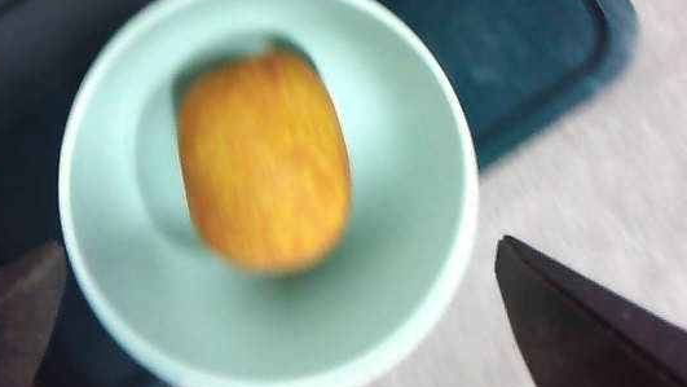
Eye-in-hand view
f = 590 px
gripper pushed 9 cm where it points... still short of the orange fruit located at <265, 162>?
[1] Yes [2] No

2

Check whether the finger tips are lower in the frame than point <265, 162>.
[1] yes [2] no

1

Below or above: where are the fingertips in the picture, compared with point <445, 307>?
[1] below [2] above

2

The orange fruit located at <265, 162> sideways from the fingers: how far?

0.6 cm left

